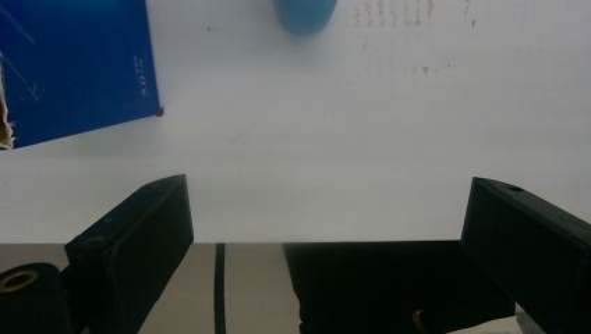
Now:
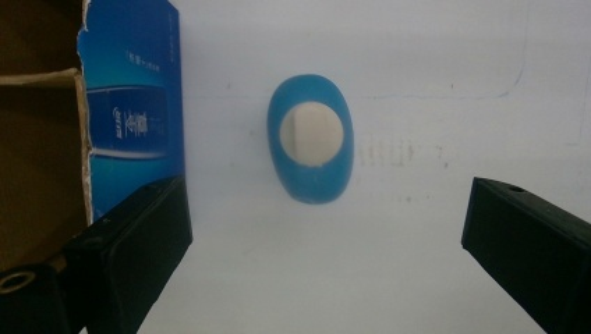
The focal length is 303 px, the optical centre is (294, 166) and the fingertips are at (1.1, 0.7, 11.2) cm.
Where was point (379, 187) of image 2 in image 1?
[391, 56]
